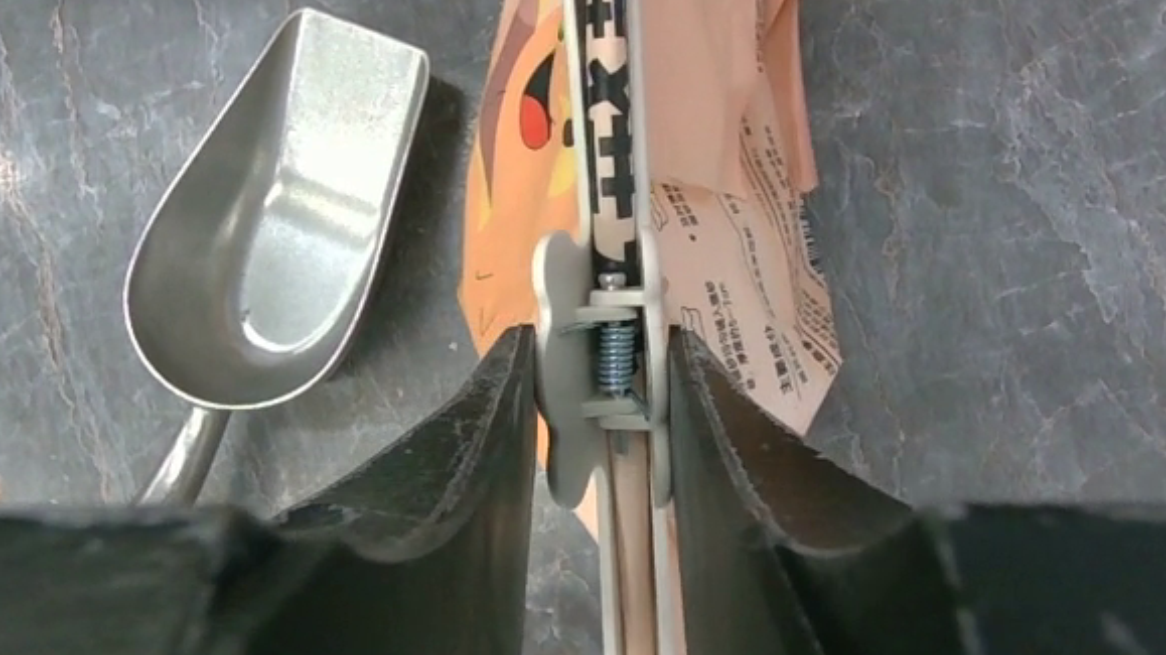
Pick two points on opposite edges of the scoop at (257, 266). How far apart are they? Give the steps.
True span ≈ 7.7 cm
Edges: (149, 221), (361, 310)
Span in pixels = sqrt((361 - 149)^2 + (310 - 221)^2) = 230 px
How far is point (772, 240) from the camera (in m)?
0.25
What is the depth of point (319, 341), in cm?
31.9
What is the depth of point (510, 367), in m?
0.12
